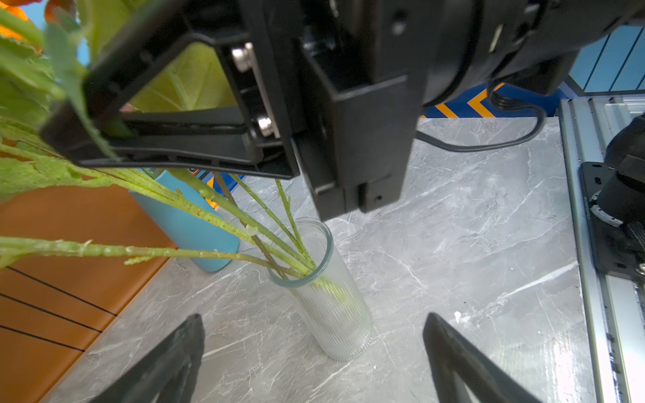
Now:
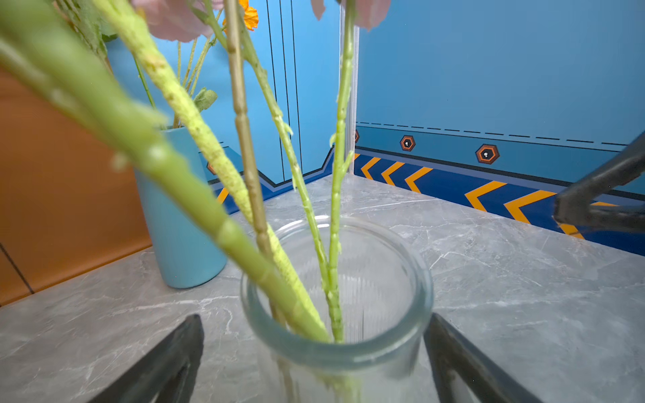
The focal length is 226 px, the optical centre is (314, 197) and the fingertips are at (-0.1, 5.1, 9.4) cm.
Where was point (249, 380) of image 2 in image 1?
[284, 300]
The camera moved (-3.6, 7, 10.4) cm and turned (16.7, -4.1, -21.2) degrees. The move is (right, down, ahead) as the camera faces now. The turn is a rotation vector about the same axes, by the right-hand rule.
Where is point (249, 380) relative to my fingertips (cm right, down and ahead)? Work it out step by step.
Same point in image 1: (284, 300)
Lens distortion: small
Without the rotation = (284, 300) rotated by (-16.7, 4.1, 21.2) degrees = (241, 371)
Disparity in y = 371 − 380 = -9 px, too small to triangulate
Depth ≈ 23.3 cm
Right of the camera ≈ -6.7 cm
Down from the camera ≈ 17.7 cm
From the fingertips = (right, down, depth) − fingertips = (-6.7, 17.7, 23.3) − (-0.1, 5.1, 9.4) = (-6.6, 12.6, 13.9) cm
Between the fingers? no
